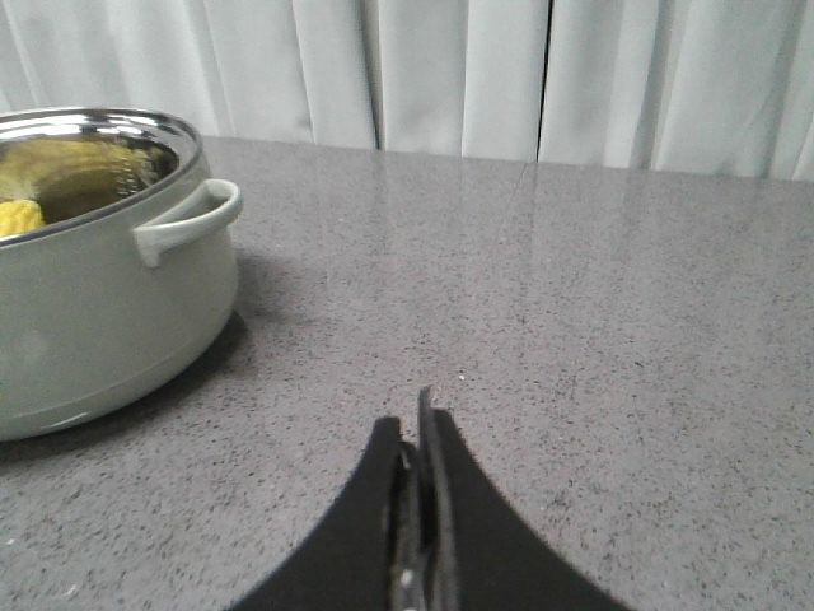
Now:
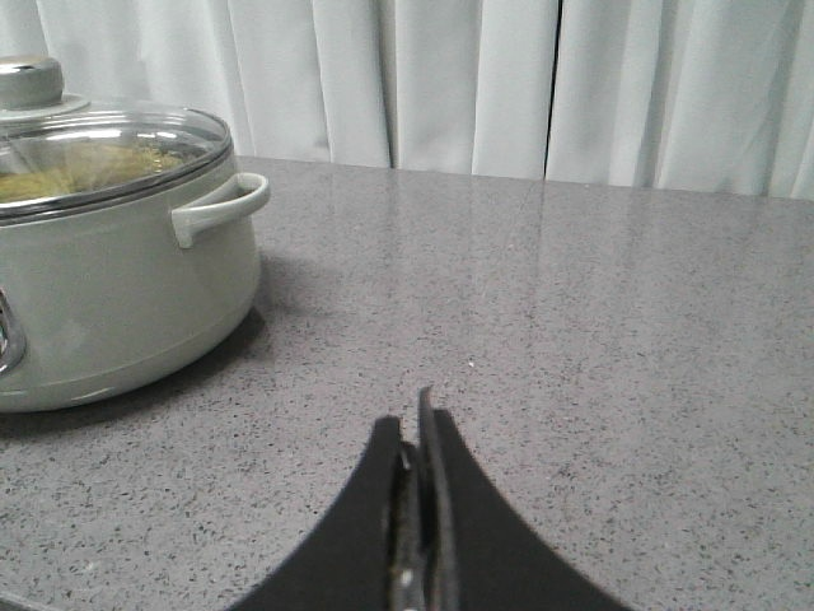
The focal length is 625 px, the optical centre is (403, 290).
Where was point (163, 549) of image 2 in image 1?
[138, 596]
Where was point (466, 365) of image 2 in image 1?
[456, 379]
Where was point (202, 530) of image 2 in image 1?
[179, 573]
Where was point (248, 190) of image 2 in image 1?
[220, 199]
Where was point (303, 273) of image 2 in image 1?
[285, 272]
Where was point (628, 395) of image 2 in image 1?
[626, 410]
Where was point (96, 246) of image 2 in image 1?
[53, 272]
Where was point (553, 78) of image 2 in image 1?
[547, 54]
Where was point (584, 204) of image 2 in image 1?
[578, 188]
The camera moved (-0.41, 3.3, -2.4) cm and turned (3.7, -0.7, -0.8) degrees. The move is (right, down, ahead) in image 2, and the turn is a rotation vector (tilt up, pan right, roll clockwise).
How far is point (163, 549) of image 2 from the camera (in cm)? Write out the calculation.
Same point in image 1: (138, 596)
Lens distortion: small
Without the rotation = (138, 596) rotated by (-3.7, 0.7, 0.8) degrees = (133, 642)
Shift in y = 642 - 549 = 93 px
Pixels from centre = 642 - 290 = 352 px
Depth = (focal length × move down - pixels from centre × move ahead) / shift = (625 × 3.3 - 352 × (-2.4)) / 93 = (2062.5 - (-844.8)) / 93 = 2907.3 / 93 = 31.3 cm
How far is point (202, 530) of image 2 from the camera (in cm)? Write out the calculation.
Same point in image 1: (179, 573)
Lens distortion: small
Without the rotation = (179, 573) rotated by (-3.7, 0.7, 0.8) degrees = (176, 619)
Shift in y = 619 - 530 = 89 px
Pixels from centre = 619 - 290 = 329 px
Depth = (focal length × move down - pixels from centre × move ahead) / shift = (625 × 3.3 - 329 × (-2.4)) / 89 = (2062.5 - (-789.6)) / 89 = 2852.1 / 89 = 32.0 cm
